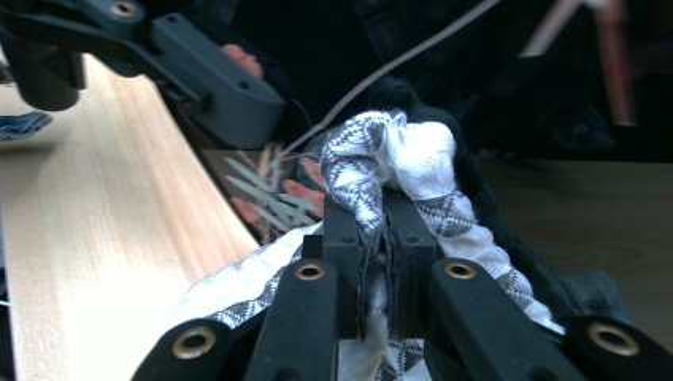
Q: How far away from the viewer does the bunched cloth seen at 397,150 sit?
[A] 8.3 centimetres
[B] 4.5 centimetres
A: A
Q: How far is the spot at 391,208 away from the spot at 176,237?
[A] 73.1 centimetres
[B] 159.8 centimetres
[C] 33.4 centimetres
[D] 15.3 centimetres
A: D
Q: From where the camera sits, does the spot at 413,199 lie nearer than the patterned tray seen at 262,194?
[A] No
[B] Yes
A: B
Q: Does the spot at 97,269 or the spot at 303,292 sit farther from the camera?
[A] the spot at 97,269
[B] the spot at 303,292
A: A
